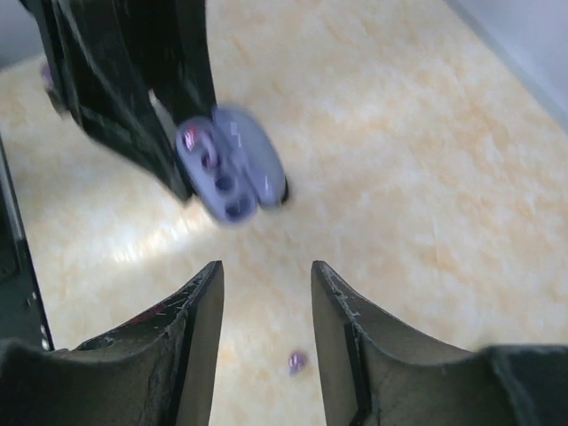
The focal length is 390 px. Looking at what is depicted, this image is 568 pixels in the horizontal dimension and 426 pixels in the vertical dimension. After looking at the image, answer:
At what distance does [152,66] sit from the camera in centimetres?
23.2

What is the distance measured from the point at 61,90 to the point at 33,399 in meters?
0.22

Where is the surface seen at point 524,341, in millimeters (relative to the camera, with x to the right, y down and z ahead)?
(265, 142, 423)

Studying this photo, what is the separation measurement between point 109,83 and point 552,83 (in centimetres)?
59.1

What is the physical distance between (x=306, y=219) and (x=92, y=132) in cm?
30.0

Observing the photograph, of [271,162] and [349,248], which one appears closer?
[271,162]

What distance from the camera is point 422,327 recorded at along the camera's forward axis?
43.2 cm

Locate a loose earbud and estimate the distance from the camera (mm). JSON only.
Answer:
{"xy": [296, 360], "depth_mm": 423}

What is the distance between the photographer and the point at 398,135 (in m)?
0.52

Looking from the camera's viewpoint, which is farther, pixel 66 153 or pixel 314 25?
pixel 314 25

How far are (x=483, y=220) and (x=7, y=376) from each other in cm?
51.9

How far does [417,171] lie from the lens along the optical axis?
1.647ft

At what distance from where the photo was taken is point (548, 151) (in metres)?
0.51

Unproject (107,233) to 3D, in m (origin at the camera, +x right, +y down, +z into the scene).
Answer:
(-0.226, 0.027, 0.488)

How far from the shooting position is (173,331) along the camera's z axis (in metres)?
0.08

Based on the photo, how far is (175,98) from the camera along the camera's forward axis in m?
0.24

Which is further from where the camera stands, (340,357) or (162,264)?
(162,264)

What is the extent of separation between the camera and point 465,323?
432 millimetres
